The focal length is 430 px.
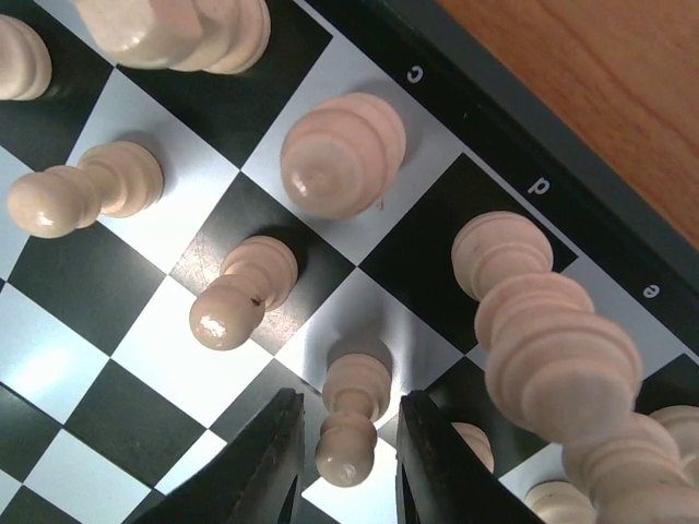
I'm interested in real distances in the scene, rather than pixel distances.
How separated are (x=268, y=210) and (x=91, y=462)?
9.8 cm

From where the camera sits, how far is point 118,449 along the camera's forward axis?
12.1cm

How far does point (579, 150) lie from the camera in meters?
0.078

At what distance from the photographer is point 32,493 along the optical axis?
0.437 ft

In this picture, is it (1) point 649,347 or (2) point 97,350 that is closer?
(1) point 649,347

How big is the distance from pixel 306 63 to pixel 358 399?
67 mm

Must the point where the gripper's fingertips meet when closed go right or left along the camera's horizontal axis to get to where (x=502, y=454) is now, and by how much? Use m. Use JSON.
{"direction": "right", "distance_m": 0.036}

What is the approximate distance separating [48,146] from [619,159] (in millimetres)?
124

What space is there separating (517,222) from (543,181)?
0.011 m

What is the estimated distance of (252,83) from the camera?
8.2 centimetres

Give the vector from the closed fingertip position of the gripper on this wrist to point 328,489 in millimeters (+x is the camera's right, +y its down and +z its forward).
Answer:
(-7, 28, 20)

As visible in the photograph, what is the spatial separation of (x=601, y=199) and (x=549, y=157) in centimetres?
1.3

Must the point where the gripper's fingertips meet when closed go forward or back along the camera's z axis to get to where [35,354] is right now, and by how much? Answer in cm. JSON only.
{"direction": "forward", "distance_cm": 1.8}

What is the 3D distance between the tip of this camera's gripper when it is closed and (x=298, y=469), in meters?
0.017

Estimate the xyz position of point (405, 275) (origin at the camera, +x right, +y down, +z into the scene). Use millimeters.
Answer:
(12, 3, 91)

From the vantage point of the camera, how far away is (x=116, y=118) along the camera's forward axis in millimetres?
88

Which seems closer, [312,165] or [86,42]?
[312,165]

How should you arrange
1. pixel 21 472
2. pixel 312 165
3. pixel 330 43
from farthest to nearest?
pixel 21 472 > pixel 330 43 > pixel 312 165

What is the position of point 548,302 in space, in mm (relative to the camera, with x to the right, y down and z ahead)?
(23, 5, 49)

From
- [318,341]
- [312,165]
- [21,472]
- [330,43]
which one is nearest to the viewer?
[312,165]

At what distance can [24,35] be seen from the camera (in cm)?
8.1

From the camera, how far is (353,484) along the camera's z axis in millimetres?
78

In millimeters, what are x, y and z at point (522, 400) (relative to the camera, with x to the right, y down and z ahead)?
(18, 15, 44)

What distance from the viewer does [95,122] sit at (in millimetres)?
89

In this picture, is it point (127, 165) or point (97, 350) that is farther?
point (97, 350)

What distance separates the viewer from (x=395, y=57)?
0.076 metres

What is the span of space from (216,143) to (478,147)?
52 millimetres
